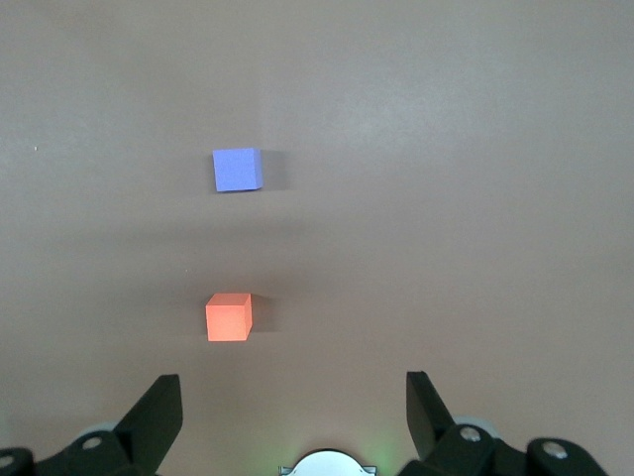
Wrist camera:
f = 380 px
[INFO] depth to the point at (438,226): 63.2 cm
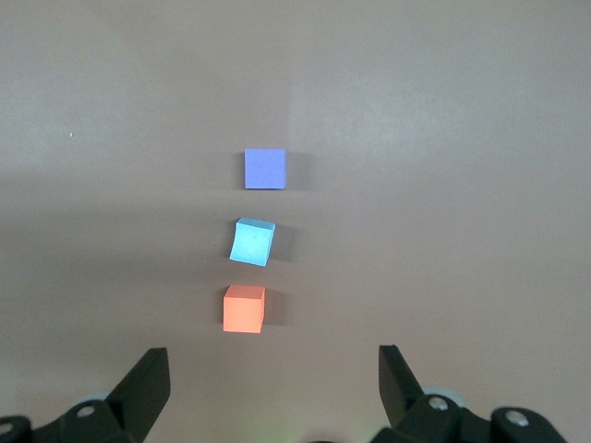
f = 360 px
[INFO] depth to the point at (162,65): 57.7 cm
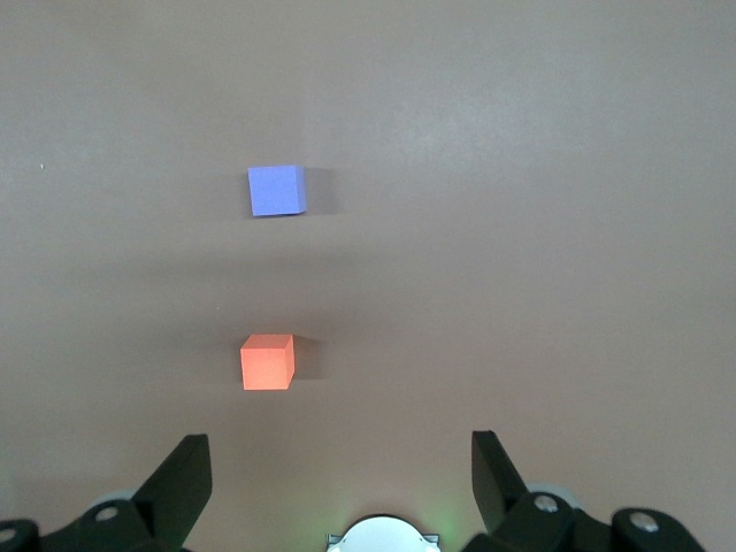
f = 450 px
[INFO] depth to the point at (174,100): 59.4 cm
